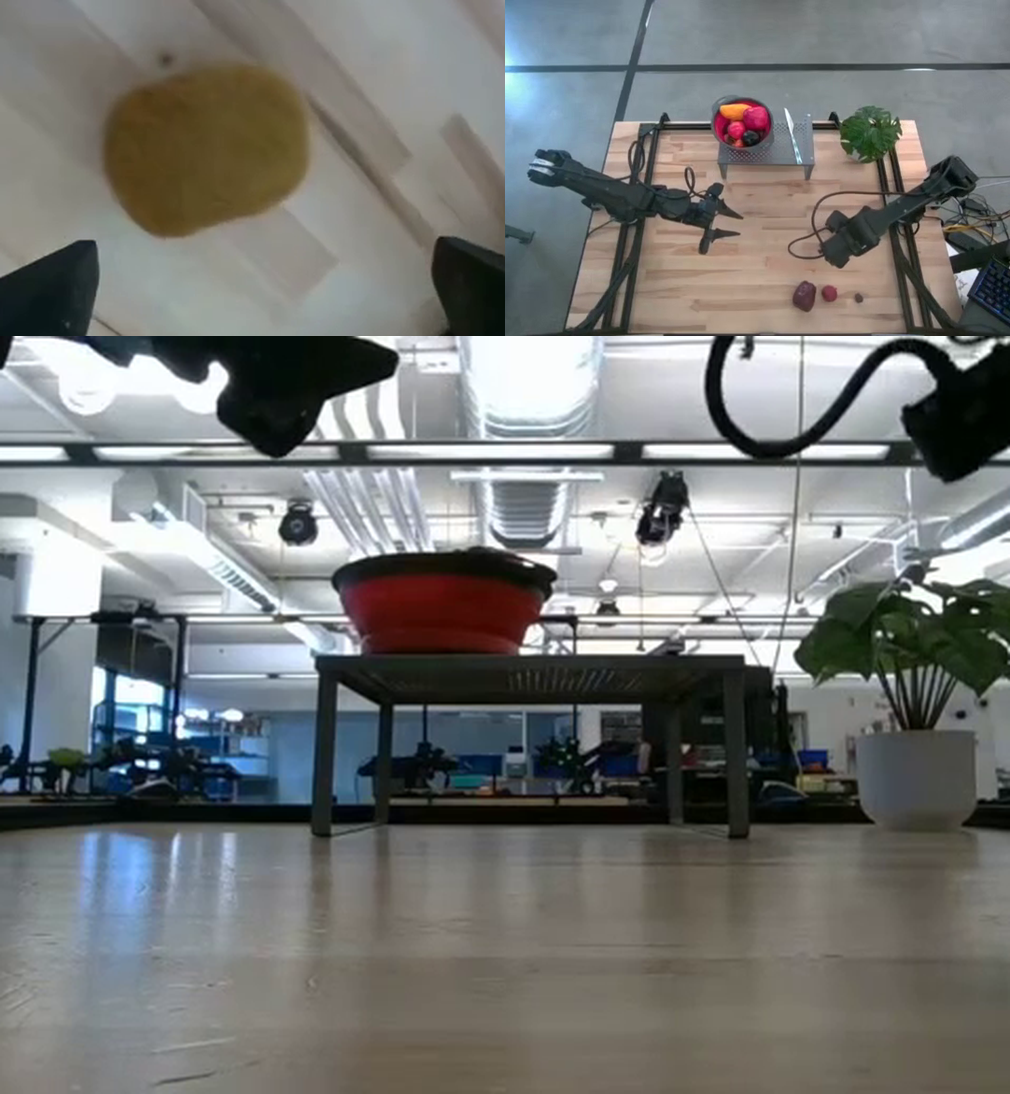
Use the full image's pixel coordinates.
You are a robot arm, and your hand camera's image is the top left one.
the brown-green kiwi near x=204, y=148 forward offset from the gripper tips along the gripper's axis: 4.5 cm
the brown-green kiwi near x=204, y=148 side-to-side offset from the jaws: Left by 1.9 cm
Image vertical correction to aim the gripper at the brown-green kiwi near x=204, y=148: Up
